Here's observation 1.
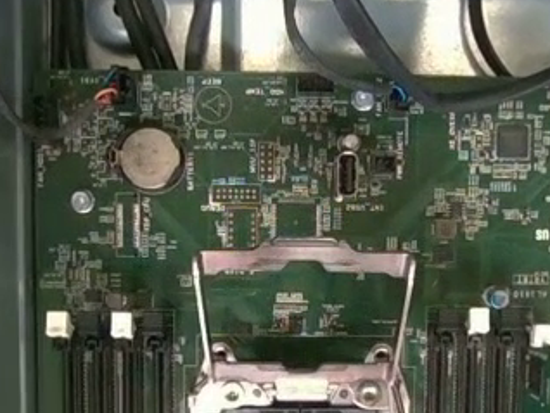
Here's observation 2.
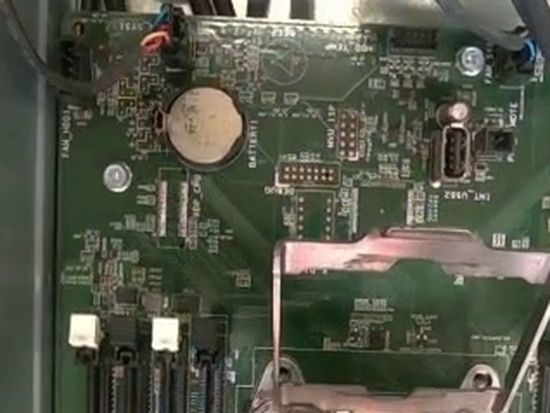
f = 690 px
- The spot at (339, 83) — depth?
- Roughly 0.193 meters.
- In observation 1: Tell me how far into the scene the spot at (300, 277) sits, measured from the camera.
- Roughly 0.237 meters.
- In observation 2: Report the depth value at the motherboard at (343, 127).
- Roughly 0.192 meters.
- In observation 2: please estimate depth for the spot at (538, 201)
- Roughly 0.189 meters.
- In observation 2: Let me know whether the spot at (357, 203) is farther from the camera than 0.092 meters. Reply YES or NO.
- YES.
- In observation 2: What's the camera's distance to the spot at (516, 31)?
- Roughly 0.175 meters.
